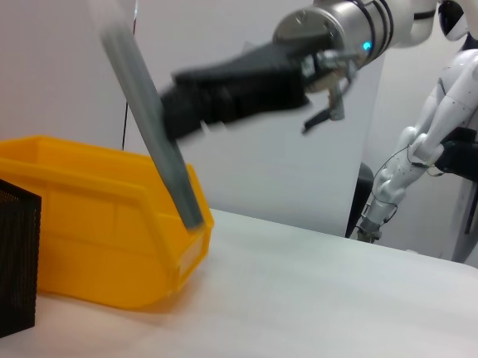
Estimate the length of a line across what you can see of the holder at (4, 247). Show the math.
Real span ≈ 12.2 cm
Endpoints: (4, 181), (4, 336)
Span in pixels = 336 - 181 = 155 px
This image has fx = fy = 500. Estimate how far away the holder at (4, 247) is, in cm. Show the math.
Depth = focal length × real span / span in pixels = 500 × 12.2 / 155 = 39.4 cm
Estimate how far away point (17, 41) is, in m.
0.78
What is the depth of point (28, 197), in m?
0.39
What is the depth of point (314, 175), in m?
0.84
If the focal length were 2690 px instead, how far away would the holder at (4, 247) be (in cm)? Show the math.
Depth = focal length × real span / span in pixels = 2690 × 12.2 / 155 = 211.7 cm
